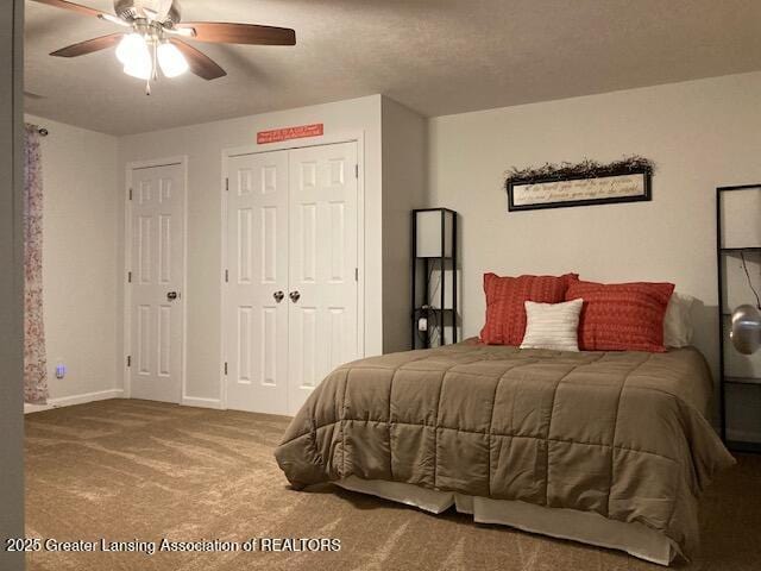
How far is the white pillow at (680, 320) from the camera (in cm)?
377.0
